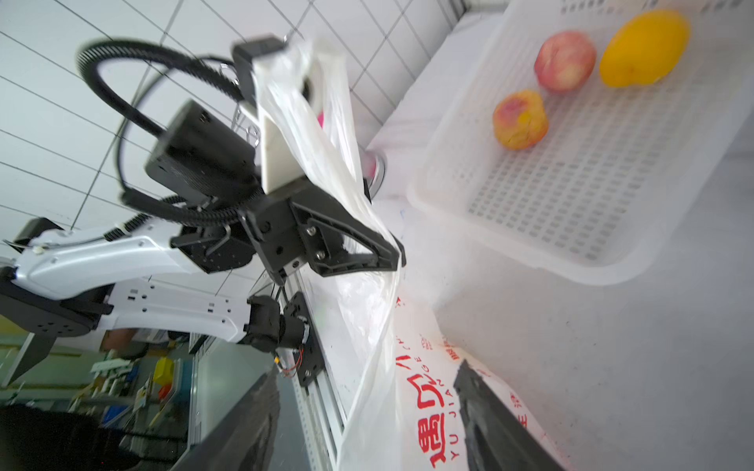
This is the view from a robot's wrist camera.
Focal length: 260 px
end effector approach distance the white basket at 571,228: 235 mm
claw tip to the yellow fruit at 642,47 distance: 439 mm
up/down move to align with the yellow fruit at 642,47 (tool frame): Up: 131 mm
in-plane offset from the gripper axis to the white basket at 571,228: Right: 251 mm, down: 50 mm
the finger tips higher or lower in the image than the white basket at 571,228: Lower
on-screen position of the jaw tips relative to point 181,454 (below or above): Above
